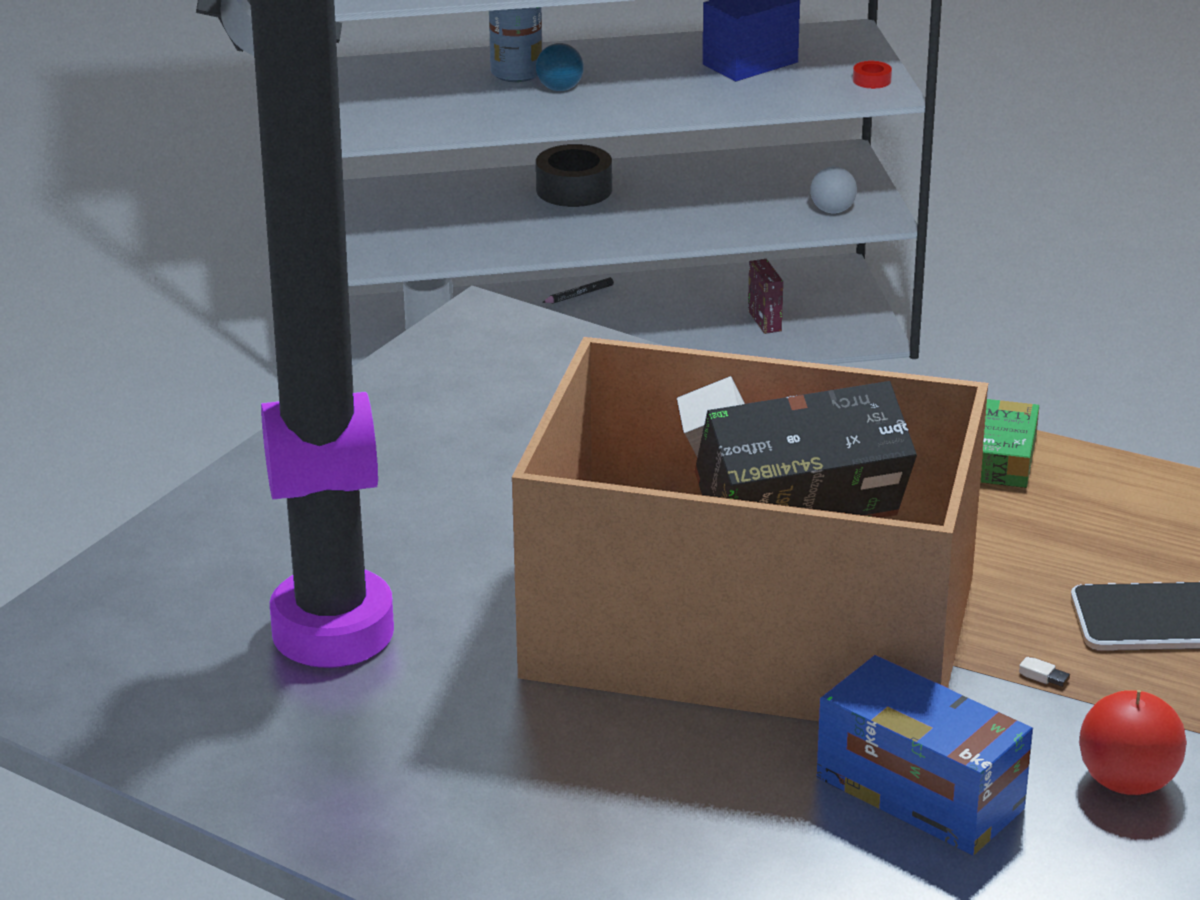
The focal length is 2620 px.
The USB stick near x=1043, y=672 — depth? Report lengths in cm.
185cm.
The box near x=924, y=753 — depth? Report lengths in cm.
169cm.
The surface at x=1103, y=880 — depth? Report lengths in cm.
168cm.
The surface at x=134, y=444 — depth? Report lengths in cm.
363cm.
